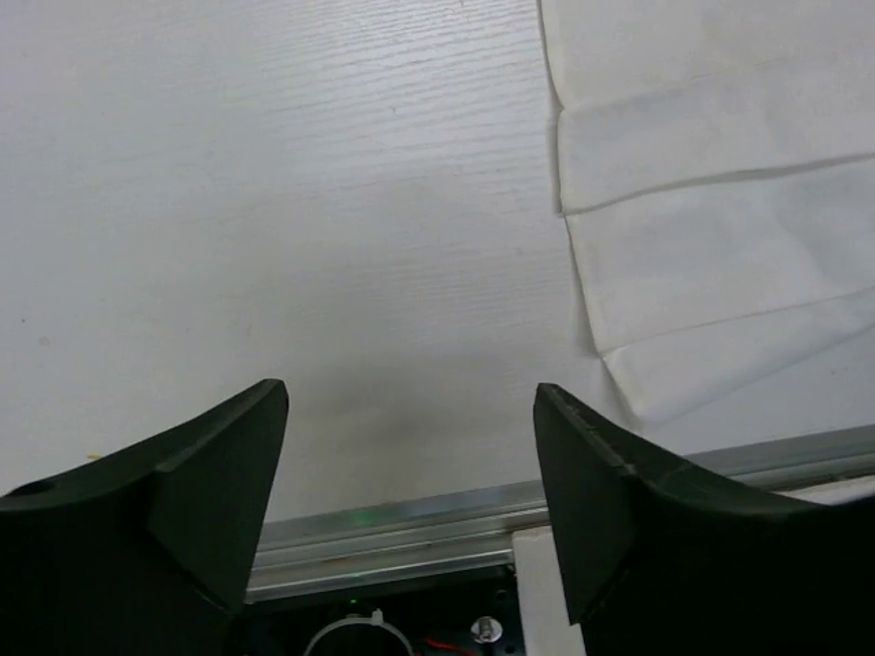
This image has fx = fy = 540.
Operator question: is the metal rail to the gripper's left in this view?
Answer:
No
Would the metal rail remain out ahead of the end effector after it moves 1.2 cm forward?
Answer:
Yes
